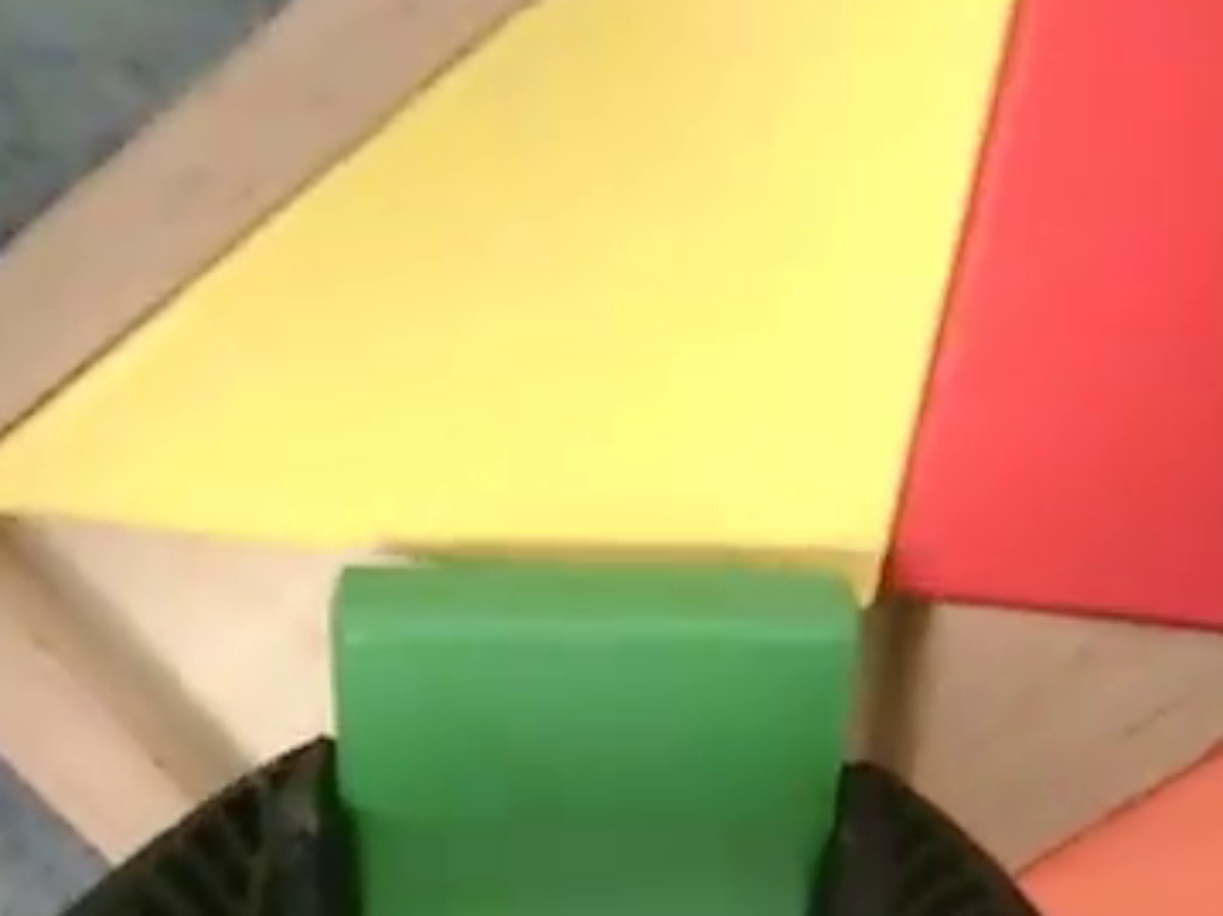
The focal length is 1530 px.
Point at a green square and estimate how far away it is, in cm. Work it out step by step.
Location: (594, 757)
Endpoints: (340, 781), (837, 787)
Span in the image = √((837 − 340)² + (787 − 781)²) = 497 px
True span ≈ 3.5 cm
Distance = focal length × true span / span in the image = 1530 × 3.5 / 497 = 10.8 cm
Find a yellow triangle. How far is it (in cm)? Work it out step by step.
Location: (611, 301)
Endpoints: (464, 61), (874, 557)
Span in the image = √((874 − 464)² + (557 − 61)²) = 644 px
True span ≈ 4.6 cm
Distance = focal length × true span / span in the image = 1530 × 4.6 / 644 = 10.9 cm
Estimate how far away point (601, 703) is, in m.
0.105
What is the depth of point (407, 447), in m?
0.111
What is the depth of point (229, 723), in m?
0.126
